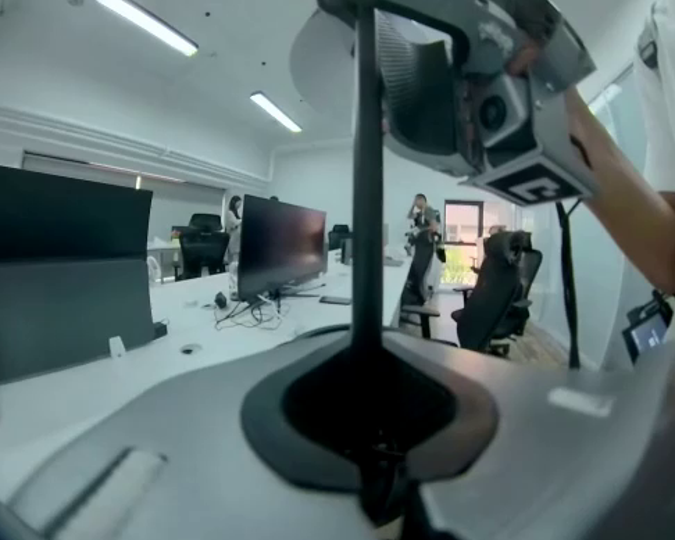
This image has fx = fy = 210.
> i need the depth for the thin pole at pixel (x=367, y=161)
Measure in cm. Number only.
7.7
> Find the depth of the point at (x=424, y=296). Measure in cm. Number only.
215.3
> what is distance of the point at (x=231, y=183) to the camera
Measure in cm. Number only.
385.5
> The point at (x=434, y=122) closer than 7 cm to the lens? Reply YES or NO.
NO
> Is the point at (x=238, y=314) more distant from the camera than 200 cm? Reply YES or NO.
NO
